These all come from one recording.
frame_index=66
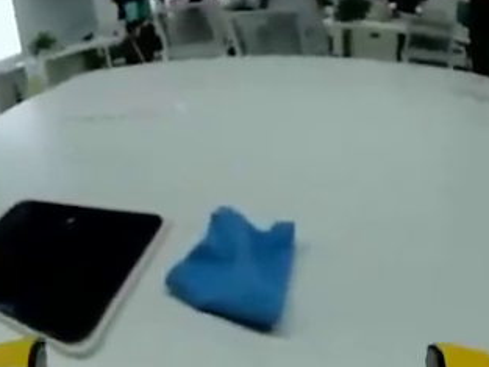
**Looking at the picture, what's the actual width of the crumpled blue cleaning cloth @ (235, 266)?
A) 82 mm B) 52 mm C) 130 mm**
A) 82 mm

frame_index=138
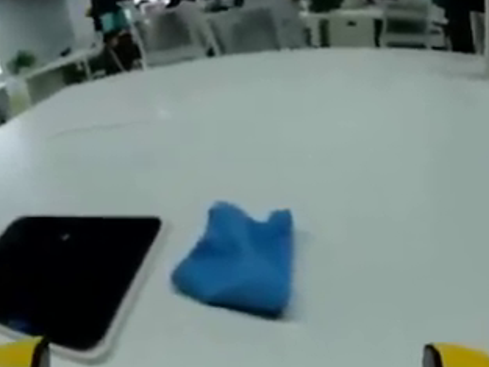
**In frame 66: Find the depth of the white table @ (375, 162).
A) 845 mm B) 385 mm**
B) 385 mm

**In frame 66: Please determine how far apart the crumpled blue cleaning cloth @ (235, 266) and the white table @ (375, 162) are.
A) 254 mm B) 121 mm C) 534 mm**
A) 254 mm

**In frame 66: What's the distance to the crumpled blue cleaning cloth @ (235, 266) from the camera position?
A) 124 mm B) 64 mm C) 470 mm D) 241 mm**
D) 241 mm

